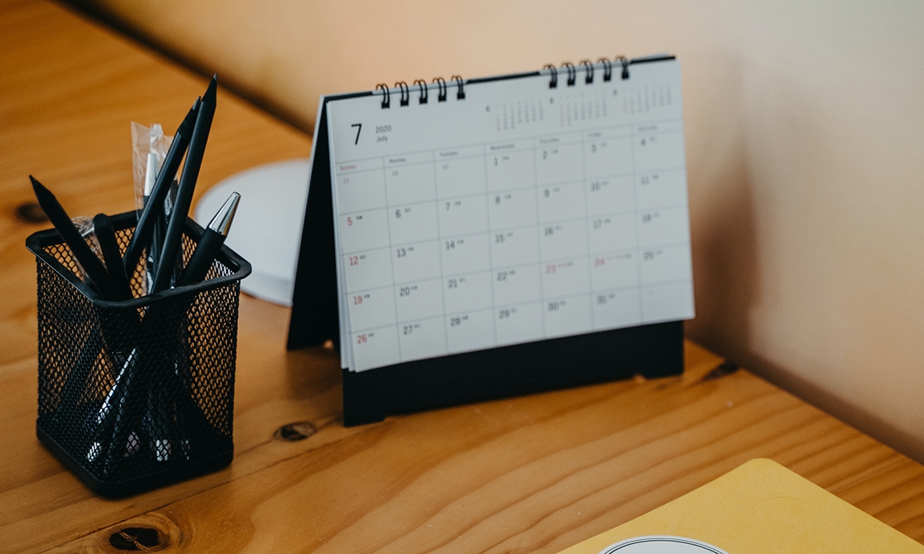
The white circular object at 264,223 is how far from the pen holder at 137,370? 19.8 cm
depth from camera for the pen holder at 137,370 58.9 cm
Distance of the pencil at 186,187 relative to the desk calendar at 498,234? 16.7 cm
